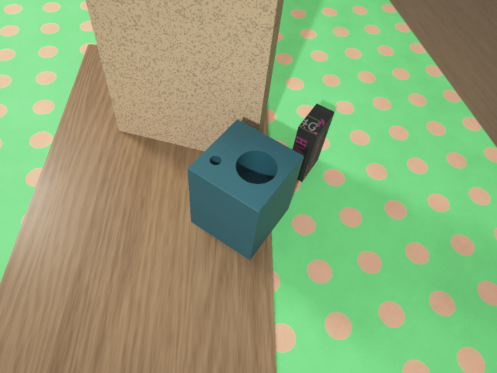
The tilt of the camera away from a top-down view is 35 degrees.
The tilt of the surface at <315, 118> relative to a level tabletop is 0 degrees.
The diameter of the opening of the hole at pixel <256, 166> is 3.0 centimeters.
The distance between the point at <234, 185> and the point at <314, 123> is 10.0 centimeters.
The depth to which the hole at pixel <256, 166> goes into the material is 2.6 centimeters.
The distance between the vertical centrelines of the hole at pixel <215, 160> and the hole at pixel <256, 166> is 3.0 centimeters.
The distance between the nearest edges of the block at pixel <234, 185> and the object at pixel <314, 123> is 3.3 centimeters.
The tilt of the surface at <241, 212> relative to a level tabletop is 90 degrees.
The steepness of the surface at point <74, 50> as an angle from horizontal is 0 degrees.
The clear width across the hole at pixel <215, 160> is 0.9 centimeters.
